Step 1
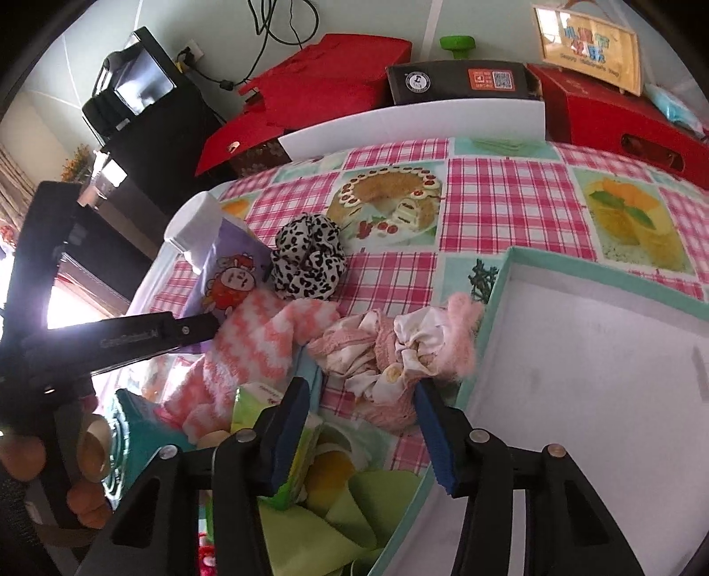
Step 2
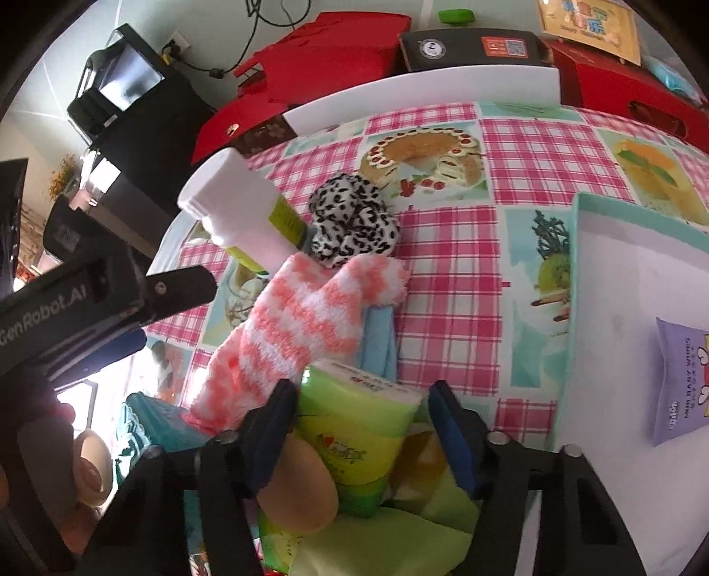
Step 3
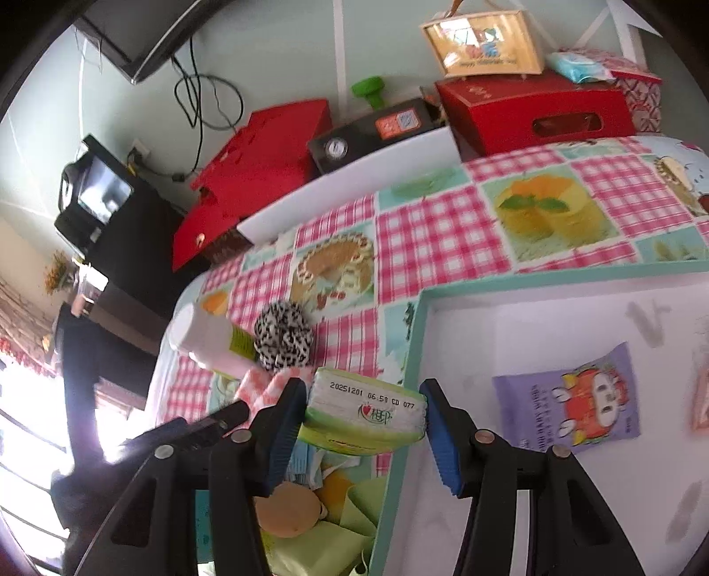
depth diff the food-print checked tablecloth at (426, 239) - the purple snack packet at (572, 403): 144 mm.
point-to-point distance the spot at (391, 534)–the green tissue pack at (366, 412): 108 mm.
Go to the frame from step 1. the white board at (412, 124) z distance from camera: 294 mm.
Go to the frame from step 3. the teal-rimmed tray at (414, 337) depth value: 182 mm.
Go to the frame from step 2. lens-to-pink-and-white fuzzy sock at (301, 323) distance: 131 mm.
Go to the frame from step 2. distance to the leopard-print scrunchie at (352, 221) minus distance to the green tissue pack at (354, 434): 68 mm.
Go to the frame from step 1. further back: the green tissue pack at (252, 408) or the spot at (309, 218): The spot at (309, 218).
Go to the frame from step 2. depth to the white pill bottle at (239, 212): 148 mm.
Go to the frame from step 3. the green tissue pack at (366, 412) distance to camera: 96 mm.
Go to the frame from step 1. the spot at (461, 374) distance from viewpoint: 109 mm.
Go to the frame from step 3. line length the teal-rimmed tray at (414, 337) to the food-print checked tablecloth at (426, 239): 121 mm.
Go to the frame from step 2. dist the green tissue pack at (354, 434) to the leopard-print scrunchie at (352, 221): 124 mm.
